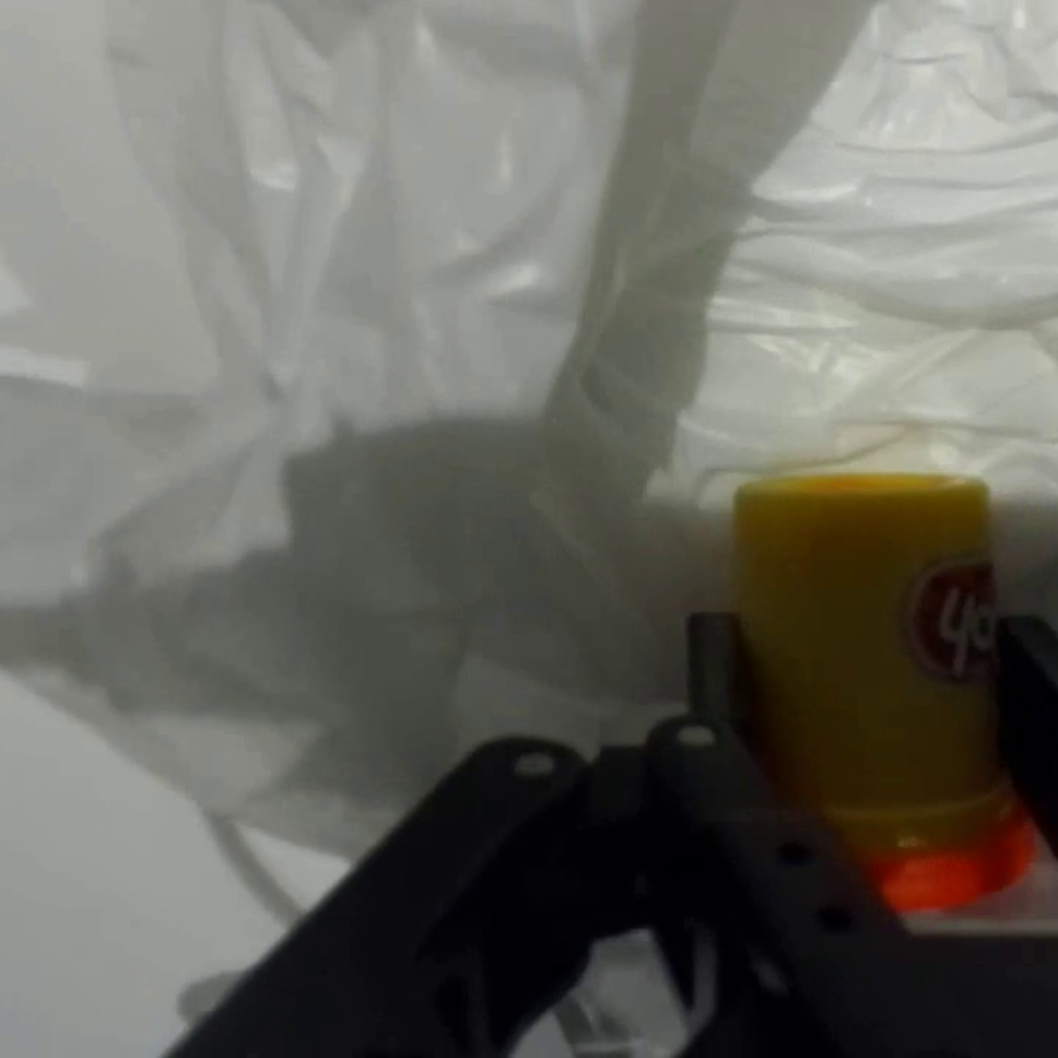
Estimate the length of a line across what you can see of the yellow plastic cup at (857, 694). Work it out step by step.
Real span ≈ 3.2 cm
Endpoints: (759, 708), (991, 677)
Span in the image = √((991 − 759)² + (708 − 677)²) = 234 px
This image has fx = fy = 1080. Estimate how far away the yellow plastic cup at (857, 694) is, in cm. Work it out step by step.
Distance = focal length × real span / span in the image = 1080 × 3.2 / 234 = 14.8 cm
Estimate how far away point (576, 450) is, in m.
0.18
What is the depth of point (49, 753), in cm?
23.8
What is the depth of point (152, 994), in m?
0.25
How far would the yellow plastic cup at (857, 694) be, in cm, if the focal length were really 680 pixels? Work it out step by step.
Distance = focal length × real span / span in the image = 680 × 3.2 / 234 = 9.3 cm
